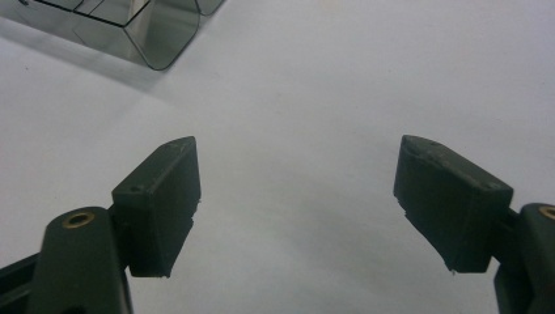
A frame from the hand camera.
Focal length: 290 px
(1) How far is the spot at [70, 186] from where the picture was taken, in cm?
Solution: 16.9 cm
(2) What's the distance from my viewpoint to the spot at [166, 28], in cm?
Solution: 18.8 cm
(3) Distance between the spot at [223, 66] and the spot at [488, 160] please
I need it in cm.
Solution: 17.5 cm
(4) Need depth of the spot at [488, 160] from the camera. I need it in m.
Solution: 0.156 m
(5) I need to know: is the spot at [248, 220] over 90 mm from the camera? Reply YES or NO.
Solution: YES
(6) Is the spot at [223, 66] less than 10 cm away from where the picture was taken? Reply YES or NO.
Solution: NO
